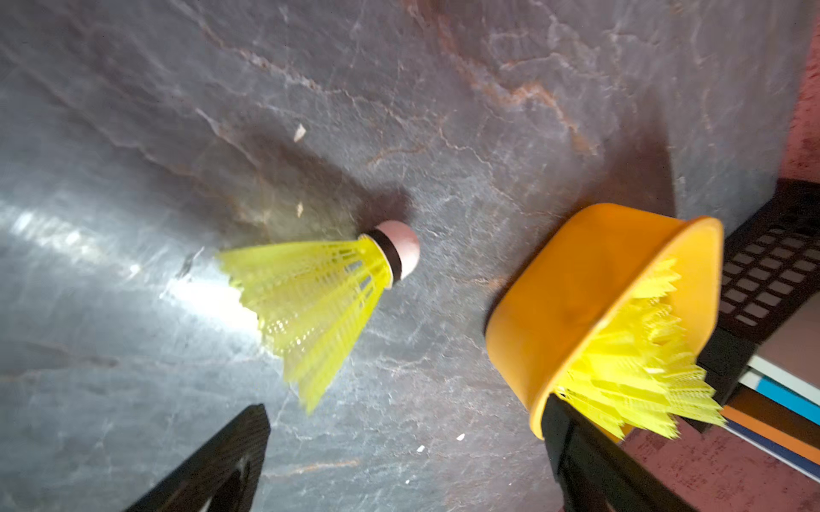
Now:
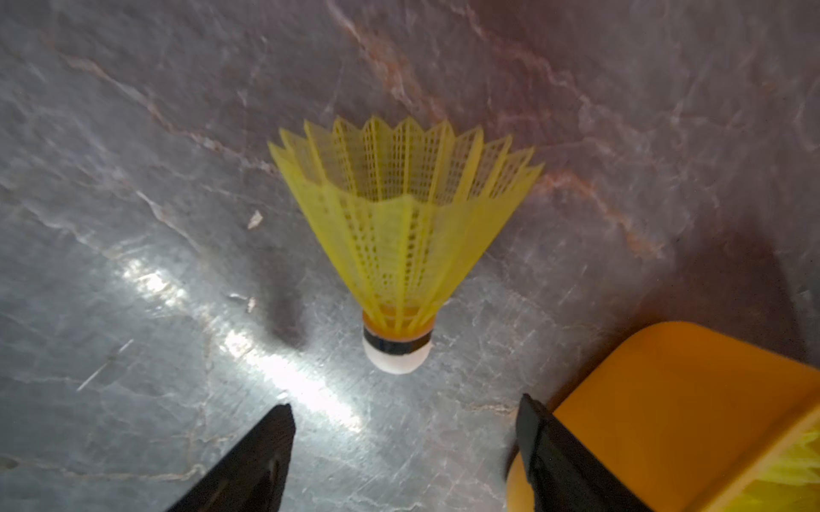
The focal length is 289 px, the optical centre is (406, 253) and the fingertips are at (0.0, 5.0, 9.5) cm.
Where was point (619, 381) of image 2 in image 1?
[563, 248]
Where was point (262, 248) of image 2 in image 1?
[307, 158]
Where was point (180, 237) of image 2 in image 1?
[237, 151]
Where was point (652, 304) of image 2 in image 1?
[587, 192]
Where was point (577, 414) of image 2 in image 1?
[535, 275]
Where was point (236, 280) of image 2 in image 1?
[287, 188]
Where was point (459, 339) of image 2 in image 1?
[455, 229]
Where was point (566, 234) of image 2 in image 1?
[533, 138]
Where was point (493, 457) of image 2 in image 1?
[476, 317]
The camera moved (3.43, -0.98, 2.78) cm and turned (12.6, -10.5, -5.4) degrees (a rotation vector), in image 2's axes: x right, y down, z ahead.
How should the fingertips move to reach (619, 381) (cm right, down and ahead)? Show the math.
Match in image 1: (563, 248)
Lens distortion: small, but non-square pixels can throw off triangulation
Estimated depth ≈ 13.8 cm
Right of the camera ≈ 10.2 cm
Down from the camera ≈ 5.7 cm
From the fingertips = (right, down, depth) - fingertips = (10.2, 5.7, 13.8) - (0.0, 5.0, 9.5) = (10.2, 0.7, 4.3) cm
Between the fingers? no
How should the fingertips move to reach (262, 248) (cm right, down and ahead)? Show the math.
Match in image 1: (307, 158)
Lens distortion: small
With the camera's turn undone = (307, 158) rotated by (-12.6, 10.5, 5.4) degrees = (372, 221)
Shift in x = 372 - 262 = 110 px
Pixels from centre = 372 - 406 = -34 px
Depth = (focal length · move right - pixels from centre · move ahead) / shift = (289 · 3.43 - (-34) · 2.78) / 110 = (991.27 - (-94.52)) / 110 = 1085.79 / 110 = 9.9 cm
Right of the camera = (x - centre x) · depth / focal length = (262 - 406) · 9.9 / 289 = -4.9 cm
Down from the camera = (y - centre y) · depth / focal length = (248 - 253) · 9.9 / 289 = -0.2 cm
From the fingertips = (right, down, depth) - fingertips = (-4.9, -0.2, 9.9) - (0.0, 5.0, 9.5) = (-4.9, -5.2, 0.4) cm
Between the fingers? no
